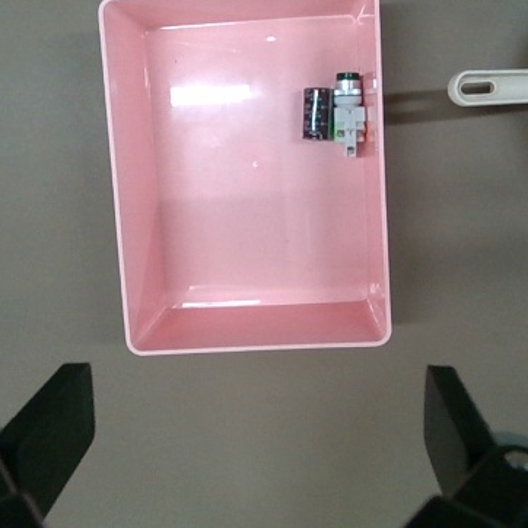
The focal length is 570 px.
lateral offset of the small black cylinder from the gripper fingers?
3.3 cm right
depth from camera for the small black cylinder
~56.4 cm
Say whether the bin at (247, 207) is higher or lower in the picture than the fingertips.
Higher
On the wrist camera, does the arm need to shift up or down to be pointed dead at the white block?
Up
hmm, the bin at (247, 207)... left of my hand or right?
Left
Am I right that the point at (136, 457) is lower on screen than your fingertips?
Yes
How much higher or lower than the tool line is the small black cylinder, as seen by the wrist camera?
9.6 cm up
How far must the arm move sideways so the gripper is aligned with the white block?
6.2 cm right
